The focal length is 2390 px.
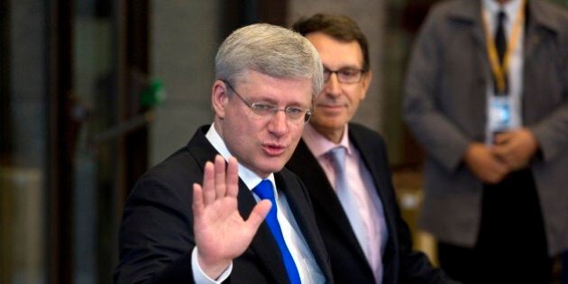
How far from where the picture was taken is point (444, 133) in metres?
9.48

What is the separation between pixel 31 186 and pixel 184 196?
14.7 ft

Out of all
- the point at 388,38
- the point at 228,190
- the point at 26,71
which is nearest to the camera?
the point at 228,190

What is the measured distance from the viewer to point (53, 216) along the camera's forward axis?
9.20m

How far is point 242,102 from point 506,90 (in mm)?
4410

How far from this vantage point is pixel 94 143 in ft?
30.5

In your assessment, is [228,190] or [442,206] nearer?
[228,190]

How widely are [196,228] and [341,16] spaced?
8.26 ft

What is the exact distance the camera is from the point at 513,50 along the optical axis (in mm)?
9523

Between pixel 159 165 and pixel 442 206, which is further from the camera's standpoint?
pixel 442 206

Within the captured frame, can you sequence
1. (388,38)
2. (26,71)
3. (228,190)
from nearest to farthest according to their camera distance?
(228,190)
(26,71)
(388,38)

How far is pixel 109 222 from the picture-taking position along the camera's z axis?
9.92 m

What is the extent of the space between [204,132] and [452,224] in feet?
13.6

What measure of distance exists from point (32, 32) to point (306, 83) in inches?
156

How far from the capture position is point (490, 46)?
9.55m

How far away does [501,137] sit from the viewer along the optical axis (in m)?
9.31

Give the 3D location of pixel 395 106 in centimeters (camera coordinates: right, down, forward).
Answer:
(69, -22, 1484)

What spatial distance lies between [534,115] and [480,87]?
0.79 feet

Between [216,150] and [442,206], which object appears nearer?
[216,150]

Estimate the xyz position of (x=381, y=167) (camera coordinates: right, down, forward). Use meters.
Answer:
(0.28, 0.07, 6.95)

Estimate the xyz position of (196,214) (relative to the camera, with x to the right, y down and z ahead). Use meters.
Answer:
(-0.16, 0.13, 4.45)

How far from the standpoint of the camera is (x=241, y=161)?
17.1 feet

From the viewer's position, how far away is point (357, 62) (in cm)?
682
